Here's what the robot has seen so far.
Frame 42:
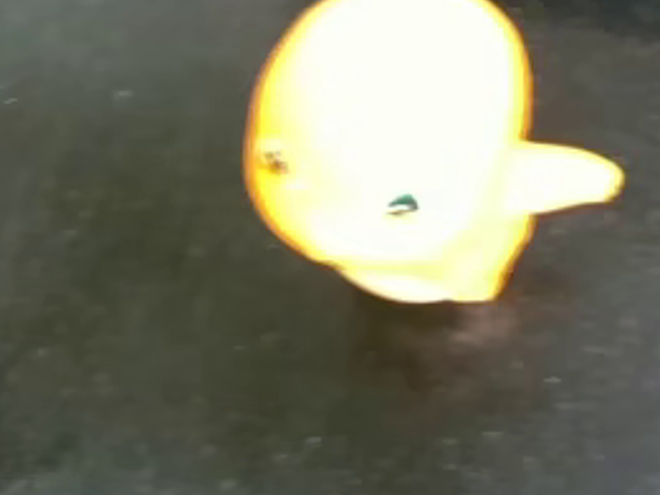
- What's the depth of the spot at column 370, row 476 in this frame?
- 27.4 centimeters
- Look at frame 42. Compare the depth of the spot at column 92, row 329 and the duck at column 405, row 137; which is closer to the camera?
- the duck at column 405, row 137
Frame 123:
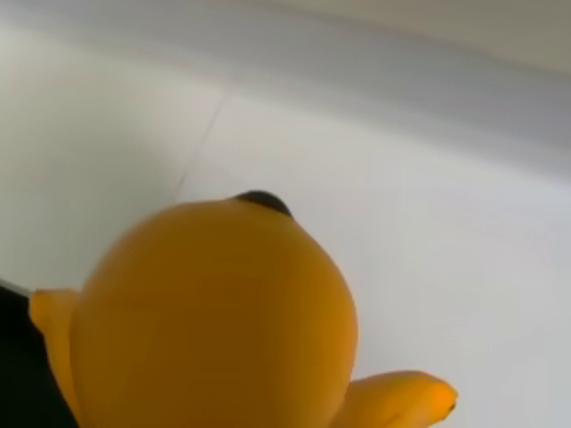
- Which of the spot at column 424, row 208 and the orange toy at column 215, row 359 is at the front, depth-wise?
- the orange toy at column 215, row 359
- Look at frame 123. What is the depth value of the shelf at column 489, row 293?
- 26.3 centimeters
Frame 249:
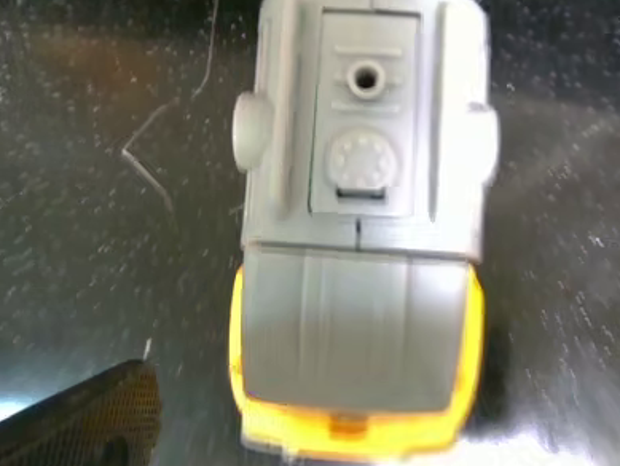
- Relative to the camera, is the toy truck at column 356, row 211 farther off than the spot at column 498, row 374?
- no
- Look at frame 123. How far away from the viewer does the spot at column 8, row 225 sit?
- 26.9 centimeters
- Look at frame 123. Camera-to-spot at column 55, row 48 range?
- 32.7 centimeters
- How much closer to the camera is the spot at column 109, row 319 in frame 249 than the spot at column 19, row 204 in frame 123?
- 11.3 centimeters
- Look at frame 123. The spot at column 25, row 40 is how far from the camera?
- 33.0 centimeters
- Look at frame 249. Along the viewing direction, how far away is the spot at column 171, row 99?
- 16.9 centimeters
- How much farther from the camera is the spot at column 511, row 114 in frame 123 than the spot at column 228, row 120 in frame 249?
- 14.4 centimeters
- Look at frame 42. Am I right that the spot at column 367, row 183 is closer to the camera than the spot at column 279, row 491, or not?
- yes
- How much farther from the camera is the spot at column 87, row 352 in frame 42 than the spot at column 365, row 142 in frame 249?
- 21.9 centimeters
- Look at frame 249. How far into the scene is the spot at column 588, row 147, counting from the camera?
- 15.5 centimeters
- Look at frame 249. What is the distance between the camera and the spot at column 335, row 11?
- 9.2 centimeters
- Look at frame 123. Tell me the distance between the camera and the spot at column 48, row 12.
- 34.0 centimeters
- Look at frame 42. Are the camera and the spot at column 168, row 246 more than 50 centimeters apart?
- no
